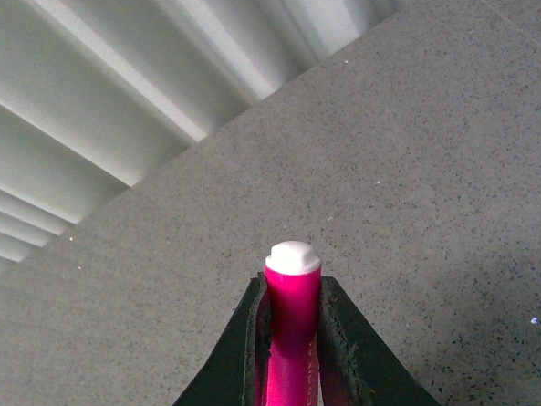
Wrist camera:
Which is the closer of the two, pixel column 471, row 119 or pixel column 96, row 46?
pixel column 471, row 119
Identify the one closer to the camera: pixel column 363, row 378 or pixel column 107, row 171.
pixel column 363, row 378
Now find how far pixel column 471, row 119 is from pixel column 96, row 46. Report lengths in centimetres.
38.9 centimetres
Work out how far pixel column 473, row 18 is from the camera's viewpoint. Report lengths in centimetres.
35.2 centimetres
I'm wondering how far pixel column 519, row 91 is from pixel column 473, row 18. Report lengths in centimetres.
11.2 centimetres
Estimate how far from the lens pixel column 394, row 255 is. Report lengths in centimetres.
27.3 centimetres
What is the distance between the camera and pixel column 519, row 91 (centimetres)?
28.5 centimetres
